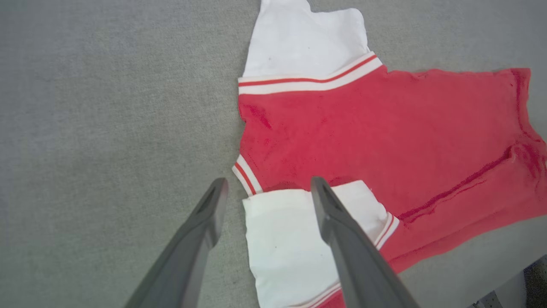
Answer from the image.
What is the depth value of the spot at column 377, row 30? Roughly 284 mm from the viewpoint.
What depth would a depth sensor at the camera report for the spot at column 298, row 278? Estimated at 199 mm.
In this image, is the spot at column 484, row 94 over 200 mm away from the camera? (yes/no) Yes.
